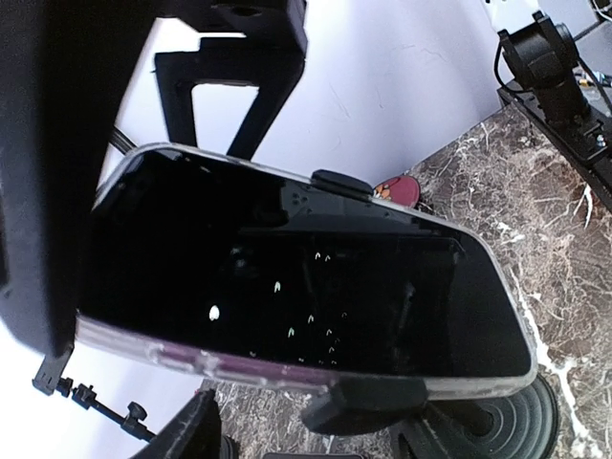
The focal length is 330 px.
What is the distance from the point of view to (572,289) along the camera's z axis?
20.6 centimetres

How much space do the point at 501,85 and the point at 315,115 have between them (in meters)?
0.373

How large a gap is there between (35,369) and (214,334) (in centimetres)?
59.4

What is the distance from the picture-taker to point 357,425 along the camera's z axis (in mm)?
67

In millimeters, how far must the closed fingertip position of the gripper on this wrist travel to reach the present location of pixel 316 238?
53

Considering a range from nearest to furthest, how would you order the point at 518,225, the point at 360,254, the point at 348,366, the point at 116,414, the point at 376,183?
the point at 348,366 → the point at 360,254 → the point at 518,225 → the point at 116,414 → the point at 376,183

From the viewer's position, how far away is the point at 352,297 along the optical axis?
0.091 m

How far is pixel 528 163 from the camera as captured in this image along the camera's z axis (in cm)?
33.7

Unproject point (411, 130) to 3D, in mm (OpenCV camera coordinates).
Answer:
(222, -195, 595)

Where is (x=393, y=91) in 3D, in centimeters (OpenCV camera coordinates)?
(17.7, -25.8, 55.5)

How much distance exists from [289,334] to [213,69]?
0.106 metres

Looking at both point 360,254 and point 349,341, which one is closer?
point 349,341

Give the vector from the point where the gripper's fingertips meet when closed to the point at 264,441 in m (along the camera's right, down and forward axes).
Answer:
(-0.045, 0.215, 0.268)

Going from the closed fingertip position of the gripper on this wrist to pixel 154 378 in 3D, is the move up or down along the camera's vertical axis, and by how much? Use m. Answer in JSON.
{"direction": "down", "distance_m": 0.239}

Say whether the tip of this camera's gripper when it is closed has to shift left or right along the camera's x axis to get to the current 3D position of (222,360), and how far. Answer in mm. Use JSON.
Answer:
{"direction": "left", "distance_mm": 20}

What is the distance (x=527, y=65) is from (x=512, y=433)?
0.348 meters

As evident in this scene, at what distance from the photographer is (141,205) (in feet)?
0.294

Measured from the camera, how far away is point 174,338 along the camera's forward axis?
6.9 cm

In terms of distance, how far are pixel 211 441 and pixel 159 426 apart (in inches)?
23.15

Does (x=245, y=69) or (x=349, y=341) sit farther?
(x=245, y=69)

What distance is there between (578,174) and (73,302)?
1.348 ft

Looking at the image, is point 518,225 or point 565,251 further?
point 518,225

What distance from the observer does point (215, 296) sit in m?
0.080

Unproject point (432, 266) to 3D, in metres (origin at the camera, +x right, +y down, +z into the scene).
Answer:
(0.048, 0.013, 0.109)

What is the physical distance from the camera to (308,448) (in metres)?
0.306

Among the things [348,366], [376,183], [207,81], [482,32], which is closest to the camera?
[348,366]

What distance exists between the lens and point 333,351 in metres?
0.078
